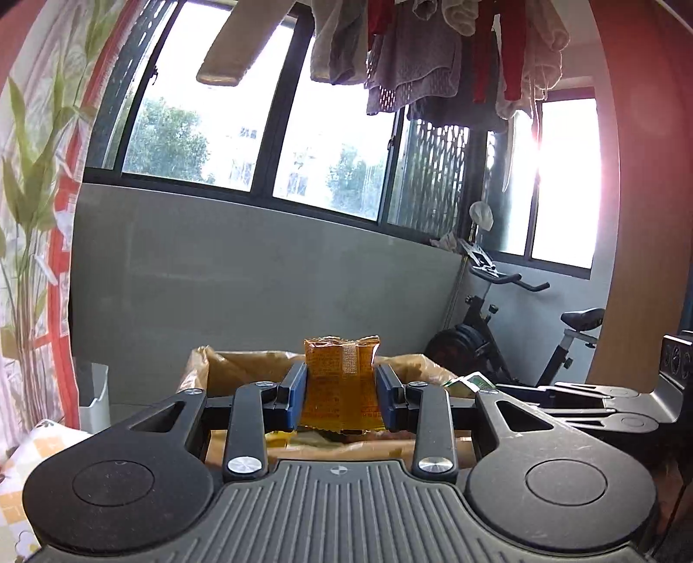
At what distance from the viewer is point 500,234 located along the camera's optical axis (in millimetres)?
2028

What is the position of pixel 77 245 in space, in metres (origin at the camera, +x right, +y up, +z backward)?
(-1.103, 0.207, -1.029)

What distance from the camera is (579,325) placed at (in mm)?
1142

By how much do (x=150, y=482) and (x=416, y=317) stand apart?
201.0 cm

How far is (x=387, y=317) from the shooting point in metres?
1.884

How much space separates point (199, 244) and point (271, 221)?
1.131ft

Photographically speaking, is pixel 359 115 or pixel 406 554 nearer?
pixel 406 554

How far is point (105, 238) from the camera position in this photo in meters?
1.091

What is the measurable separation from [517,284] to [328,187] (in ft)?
4.043

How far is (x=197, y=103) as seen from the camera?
4.151 ft

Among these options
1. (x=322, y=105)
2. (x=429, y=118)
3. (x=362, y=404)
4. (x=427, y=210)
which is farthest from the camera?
(x=427, y=210)

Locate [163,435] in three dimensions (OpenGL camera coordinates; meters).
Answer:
(-0.044, -0.035, -0.067)

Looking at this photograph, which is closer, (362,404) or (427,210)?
(362,404)

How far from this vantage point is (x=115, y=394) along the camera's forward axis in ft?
3.965

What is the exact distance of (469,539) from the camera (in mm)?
40

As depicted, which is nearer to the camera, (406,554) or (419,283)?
(406,554)

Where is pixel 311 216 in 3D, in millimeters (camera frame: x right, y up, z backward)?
(-144, 405, -1654)

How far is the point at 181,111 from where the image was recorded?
4.055ft

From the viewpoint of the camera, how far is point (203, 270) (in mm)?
1337

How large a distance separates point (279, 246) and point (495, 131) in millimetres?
1192

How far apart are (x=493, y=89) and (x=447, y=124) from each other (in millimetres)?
405

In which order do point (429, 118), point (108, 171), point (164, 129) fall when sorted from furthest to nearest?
point (429, 118), point (164, 129), point (108, 171)

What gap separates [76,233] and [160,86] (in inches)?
30.99
